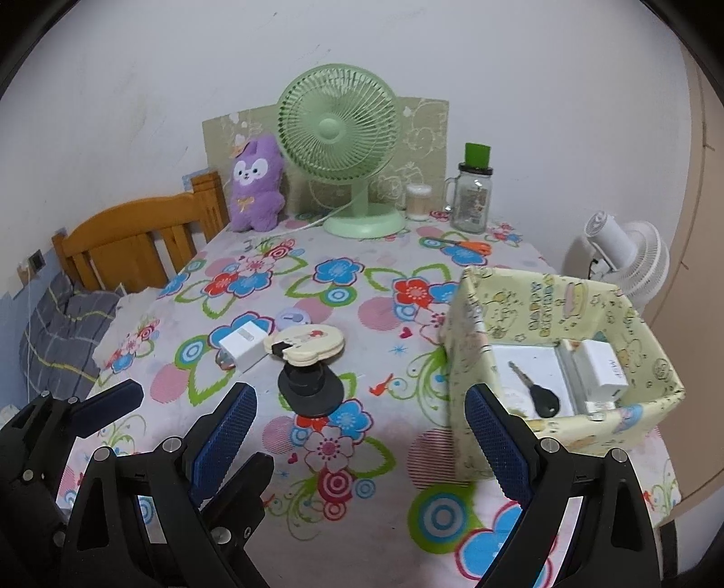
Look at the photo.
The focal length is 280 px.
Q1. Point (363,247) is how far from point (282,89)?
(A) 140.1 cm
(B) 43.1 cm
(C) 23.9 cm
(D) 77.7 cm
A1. B

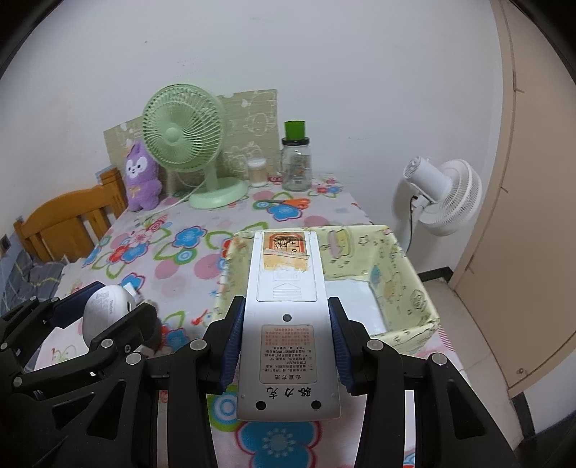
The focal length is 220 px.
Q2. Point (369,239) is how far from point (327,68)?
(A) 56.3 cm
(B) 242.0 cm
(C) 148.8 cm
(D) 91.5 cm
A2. A

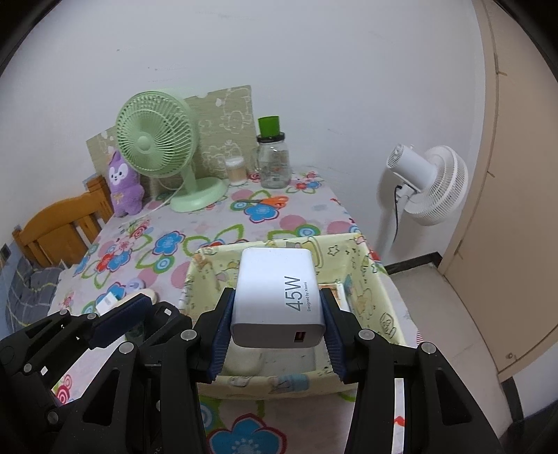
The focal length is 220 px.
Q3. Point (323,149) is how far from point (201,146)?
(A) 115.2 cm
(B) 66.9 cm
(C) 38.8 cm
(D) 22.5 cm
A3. C

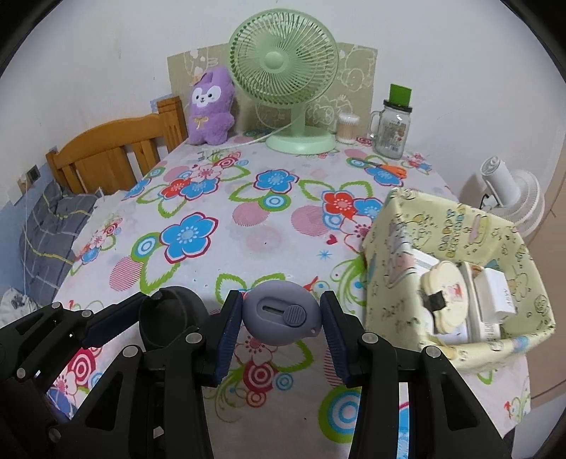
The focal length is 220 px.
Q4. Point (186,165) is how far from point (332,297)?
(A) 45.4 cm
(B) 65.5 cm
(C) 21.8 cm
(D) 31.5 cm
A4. A

